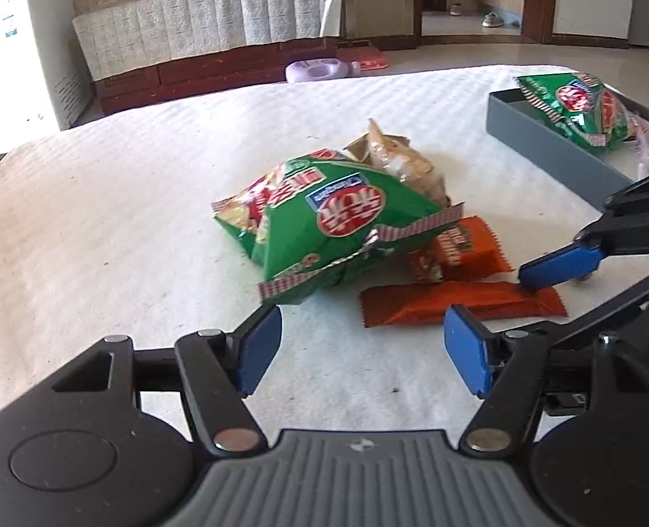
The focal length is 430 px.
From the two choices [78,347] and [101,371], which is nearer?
[101,371]

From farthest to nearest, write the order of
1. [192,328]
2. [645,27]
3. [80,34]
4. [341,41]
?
[645,27]
[341,41]
[80,34]
[192,328]

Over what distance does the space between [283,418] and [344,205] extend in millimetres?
112

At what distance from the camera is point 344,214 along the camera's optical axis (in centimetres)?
21.5

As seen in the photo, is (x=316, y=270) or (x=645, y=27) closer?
(x=316, y=270)

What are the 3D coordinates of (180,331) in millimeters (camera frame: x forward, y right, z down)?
(247, -87, 42)

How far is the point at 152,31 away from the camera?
1562 mm

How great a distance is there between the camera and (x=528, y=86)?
341 mm

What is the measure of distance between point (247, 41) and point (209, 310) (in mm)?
1756

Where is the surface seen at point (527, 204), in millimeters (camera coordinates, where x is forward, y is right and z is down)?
(309, 160, -44)

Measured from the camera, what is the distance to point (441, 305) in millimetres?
233

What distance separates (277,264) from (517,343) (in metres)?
0.128

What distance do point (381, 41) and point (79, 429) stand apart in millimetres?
2434

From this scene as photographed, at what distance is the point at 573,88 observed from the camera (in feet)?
1.042

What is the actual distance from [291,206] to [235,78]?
5.954ft

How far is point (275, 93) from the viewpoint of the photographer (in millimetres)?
510

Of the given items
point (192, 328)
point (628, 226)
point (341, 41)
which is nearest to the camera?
point (628, 226)

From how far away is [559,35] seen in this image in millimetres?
2273

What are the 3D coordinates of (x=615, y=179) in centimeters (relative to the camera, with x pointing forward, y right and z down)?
(26.1, 21.7, -5.8)

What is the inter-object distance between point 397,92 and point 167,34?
5.116 ft

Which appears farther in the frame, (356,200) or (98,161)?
(98,161)

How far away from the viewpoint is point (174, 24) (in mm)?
1560

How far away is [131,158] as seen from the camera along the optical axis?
16.50 inches
